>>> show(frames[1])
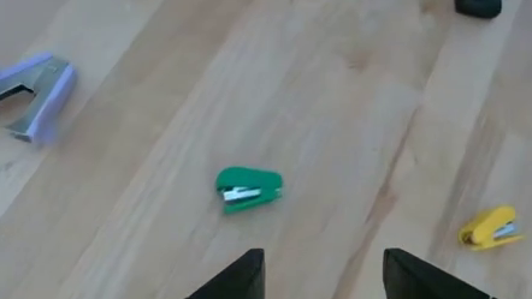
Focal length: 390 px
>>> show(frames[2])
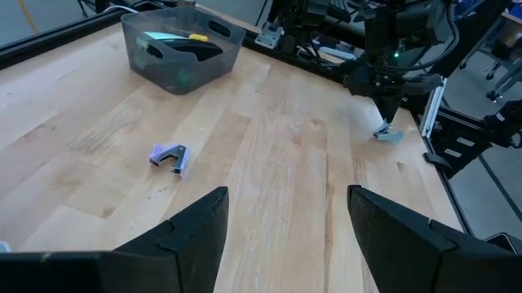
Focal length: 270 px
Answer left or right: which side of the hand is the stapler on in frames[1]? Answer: right
